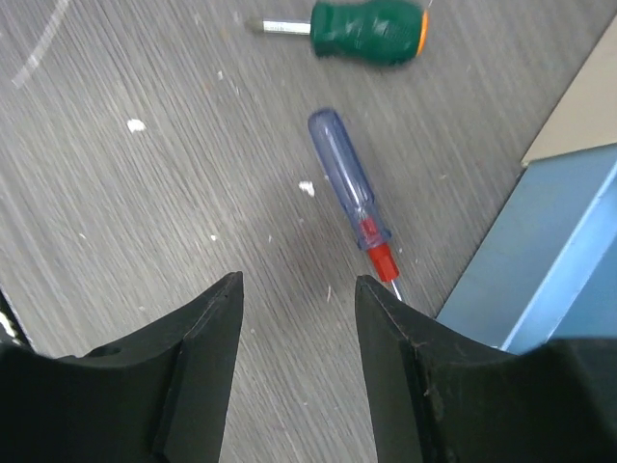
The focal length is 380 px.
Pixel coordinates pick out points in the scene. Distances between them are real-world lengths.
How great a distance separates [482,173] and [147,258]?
0.684 feet

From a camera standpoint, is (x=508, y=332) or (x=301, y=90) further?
(x=301, y=90)

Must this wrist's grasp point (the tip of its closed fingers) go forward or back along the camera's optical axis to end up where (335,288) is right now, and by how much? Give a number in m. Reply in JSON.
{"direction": "forward", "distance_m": 0.081}

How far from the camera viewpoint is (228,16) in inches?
8.56

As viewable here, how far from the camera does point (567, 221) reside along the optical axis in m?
0.17

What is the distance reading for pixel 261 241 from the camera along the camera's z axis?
0.744ft

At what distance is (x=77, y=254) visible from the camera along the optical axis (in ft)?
0.73

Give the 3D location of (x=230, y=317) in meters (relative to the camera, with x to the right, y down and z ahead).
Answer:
(-0.023, 0.026, 0.122)

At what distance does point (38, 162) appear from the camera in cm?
21.9

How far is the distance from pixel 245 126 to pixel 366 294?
5.65 inches

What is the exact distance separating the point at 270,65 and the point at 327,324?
158 mm

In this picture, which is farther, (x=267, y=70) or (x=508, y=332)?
(x=267, y=70)

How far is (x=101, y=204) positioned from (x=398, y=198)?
0.18 metres

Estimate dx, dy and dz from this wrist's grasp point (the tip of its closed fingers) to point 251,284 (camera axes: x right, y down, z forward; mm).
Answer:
(-29, 11, 79)

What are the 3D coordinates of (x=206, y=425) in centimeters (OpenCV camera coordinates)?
(-2.4, 4.8, 9.4)

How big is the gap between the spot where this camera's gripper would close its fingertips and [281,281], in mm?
81

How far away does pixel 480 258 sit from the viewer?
22.1 centimetres

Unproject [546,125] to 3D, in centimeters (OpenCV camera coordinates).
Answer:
(14.3, -6.5, 22.1)

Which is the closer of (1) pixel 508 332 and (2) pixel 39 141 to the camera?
(1) pixel 508 332

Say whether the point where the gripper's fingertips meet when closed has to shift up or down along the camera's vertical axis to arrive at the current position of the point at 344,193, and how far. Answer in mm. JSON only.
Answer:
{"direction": "up", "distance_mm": 42}

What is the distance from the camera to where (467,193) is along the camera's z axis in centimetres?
22.9

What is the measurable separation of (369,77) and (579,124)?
112mm

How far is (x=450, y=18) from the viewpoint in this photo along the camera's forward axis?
222 mm

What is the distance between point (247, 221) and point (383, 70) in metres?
0.12

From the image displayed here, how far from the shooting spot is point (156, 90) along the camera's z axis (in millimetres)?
219
